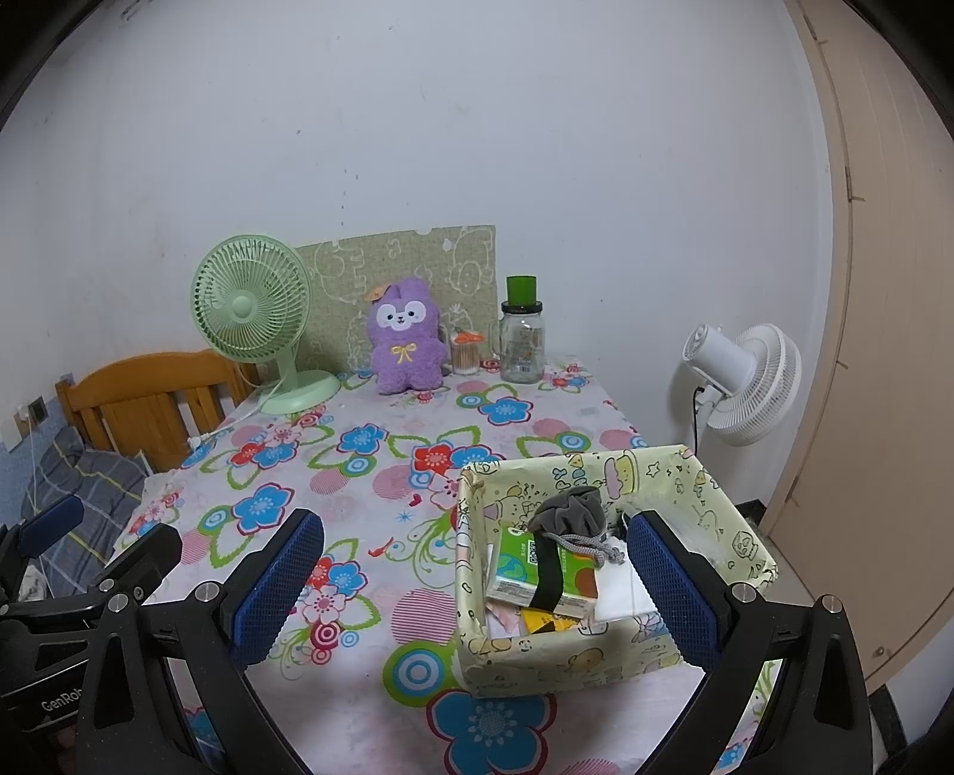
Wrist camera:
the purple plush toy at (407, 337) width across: 12.9 cm
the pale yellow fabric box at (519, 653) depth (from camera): 14.4 cm
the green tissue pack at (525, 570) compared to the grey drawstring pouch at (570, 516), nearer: the green tissue pack
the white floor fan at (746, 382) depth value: 62.5 cm
